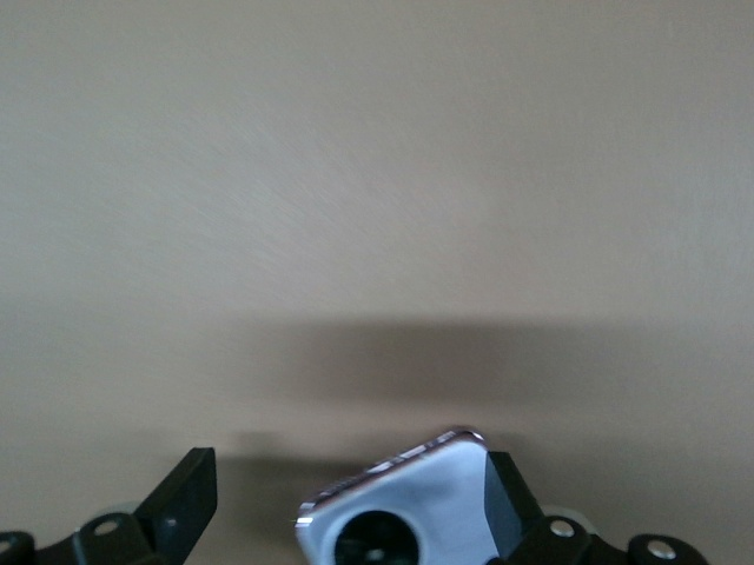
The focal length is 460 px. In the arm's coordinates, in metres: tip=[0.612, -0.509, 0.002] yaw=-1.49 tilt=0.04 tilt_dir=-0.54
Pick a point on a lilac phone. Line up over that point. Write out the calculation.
Lilac phone: at (407, 506)
Spot straight below the gripper: (353, 442)
Gap right in the image ≈ 0.019 m
Gap up in the image ≈ -0.020 m
Image right, in the arm's axes = (cos(yaw), sin(yaw)) = (cos(-1.49), sin(-1.49)) = (0.081, -0.997)
Image up, in the arm's axes = (-sin(yaw), cos(yaw)) = (0.997, 0.081)
Move = gap right × image right + gap up × image up = 0.019 × (0.081, -0.997) + (-0.020) × (0.997, 0.081) = (-0.018, -0.021) m
Goal = tip + move = (0.612, -0.509) + (-0.018, -0.021) = (0.594, -0.530) m
Length of the move = √((-0.018)² + (-0.021)²) = 0.028 m
Lined up before moving (within 0.02 m)? 0.028 ≥ 0.02, so no
